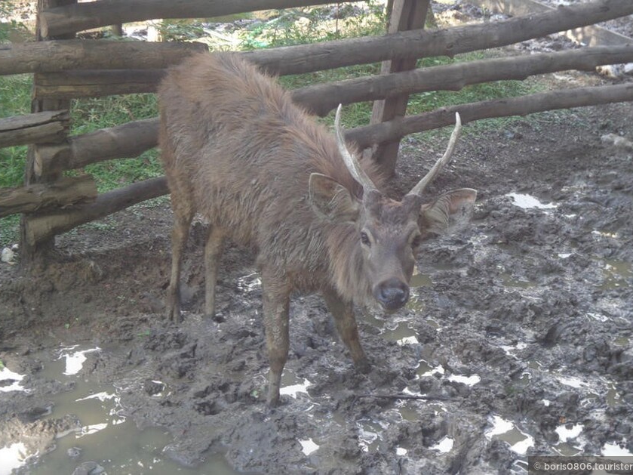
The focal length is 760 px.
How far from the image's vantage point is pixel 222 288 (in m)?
6.07

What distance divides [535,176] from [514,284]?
2.30 m

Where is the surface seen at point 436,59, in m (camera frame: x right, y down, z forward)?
(1.55, -2.30, 9.88)

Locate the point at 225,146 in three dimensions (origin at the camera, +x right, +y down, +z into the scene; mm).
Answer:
(-611, -606, 5116)

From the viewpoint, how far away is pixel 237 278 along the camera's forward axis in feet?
20.5

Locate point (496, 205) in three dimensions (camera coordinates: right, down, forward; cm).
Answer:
(173, -30, 732)

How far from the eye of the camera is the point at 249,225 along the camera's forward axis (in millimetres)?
5041

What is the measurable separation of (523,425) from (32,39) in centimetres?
647

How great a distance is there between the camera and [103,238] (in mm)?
6313

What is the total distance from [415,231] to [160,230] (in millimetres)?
2954

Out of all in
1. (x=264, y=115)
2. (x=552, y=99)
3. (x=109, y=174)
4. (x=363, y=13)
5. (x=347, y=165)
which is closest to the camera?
(x=347, y=165)

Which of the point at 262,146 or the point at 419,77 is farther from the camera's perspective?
the point at 419,77

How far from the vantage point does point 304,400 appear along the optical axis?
4.88 meters

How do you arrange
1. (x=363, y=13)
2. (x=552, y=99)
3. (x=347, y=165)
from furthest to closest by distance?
(x=363, y=13)
(x=552, y=99)
(x=347, y=165)

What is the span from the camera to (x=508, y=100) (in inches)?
317

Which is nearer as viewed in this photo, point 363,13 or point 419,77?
point 419,77

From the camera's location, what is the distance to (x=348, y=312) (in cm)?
508

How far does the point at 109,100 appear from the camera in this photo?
25.5 feet

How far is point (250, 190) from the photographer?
4959 mm

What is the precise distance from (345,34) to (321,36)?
0.34 metres

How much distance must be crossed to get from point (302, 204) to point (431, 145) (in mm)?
3969

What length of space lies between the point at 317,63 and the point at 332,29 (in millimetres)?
4569

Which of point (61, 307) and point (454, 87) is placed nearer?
point (61, 307)
